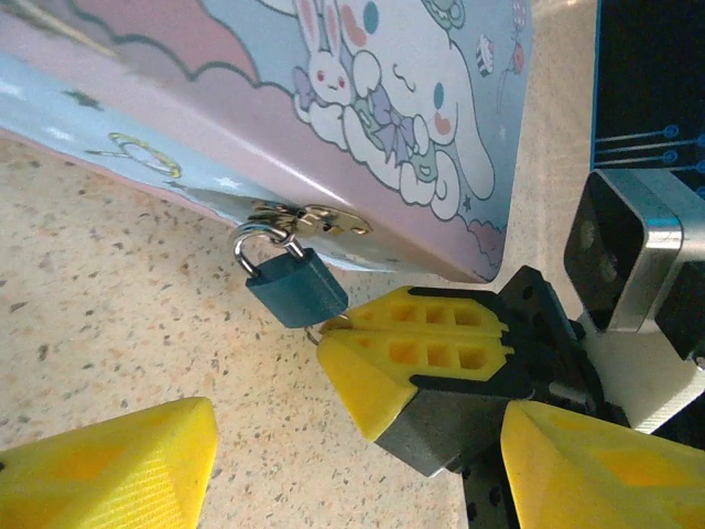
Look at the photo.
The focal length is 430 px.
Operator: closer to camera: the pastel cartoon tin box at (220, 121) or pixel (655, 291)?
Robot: the pastel cartoon tin box at (220, 121)
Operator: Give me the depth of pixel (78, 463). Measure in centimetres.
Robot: 6.9 cm
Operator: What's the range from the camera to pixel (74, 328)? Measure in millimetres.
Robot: 123 mm
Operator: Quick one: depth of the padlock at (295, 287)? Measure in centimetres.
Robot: 12.9 cm
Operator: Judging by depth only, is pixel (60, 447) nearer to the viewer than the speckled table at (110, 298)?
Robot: yes
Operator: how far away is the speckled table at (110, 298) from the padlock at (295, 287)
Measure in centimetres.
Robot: 5.7 cm
